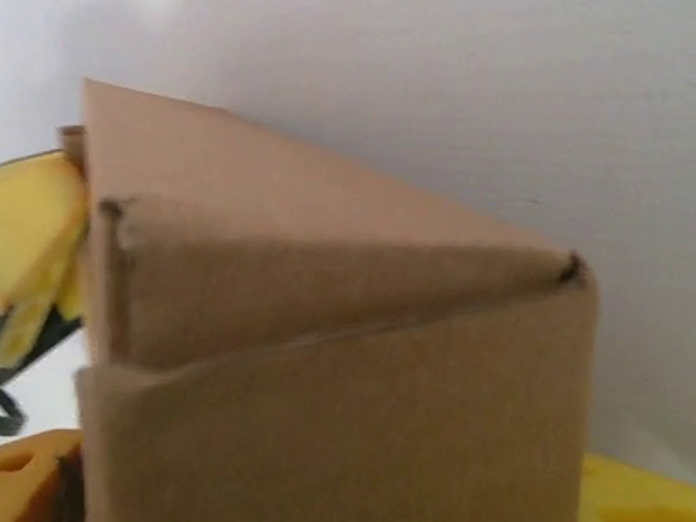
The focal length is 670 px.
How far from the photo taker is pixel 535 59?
10.7cm

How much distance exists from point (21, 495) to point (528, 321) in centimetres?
5.6

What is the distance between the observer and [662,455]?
0.108 metres

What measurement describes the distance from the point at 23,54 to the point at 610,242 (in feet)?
1.043

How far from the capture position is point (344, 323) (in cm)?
5.8

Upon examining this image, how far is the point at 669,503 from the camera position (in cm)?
7.6

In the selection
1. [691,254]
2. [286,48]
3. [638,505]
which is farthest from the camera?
[286,48]

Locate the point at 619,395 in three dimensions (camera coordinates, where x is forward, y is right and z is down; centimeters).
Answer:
(11.1, 4.2, 2.1)

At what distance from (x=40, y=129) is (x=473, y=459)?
1.064 feet

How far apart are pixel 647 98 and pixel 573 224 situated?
0.073ft

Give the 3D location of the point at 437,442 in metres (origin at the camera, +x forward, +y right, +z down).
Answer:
(0.062, 0.008, 0.016)

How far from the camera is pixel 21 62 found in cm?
33.0

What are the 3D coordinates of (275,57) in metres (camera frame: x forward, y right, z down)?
(0.160, -0.018, -0.050)

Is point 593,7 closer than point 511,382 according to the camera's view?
No

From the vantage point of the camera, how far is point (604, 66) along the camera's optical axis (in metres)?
0.099

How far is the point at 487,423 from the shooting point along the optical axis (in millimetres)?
63

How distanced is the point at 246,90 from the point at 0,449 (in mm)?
114

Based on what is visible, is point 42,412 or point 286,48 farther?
point 42,412

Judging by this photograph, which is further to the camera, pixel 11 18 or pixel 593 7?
pixel 11 18

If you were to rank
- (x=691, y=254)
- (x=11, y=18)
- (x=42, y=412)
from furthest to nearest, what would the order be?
(x=42, y=412) > (x=11, y=18) > (x=691, y=254)

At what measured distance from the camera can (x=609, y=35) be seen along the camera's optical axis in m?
0.098

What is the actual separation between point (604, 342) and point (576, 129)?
0.110ft

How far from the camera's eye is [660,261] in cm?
10.1
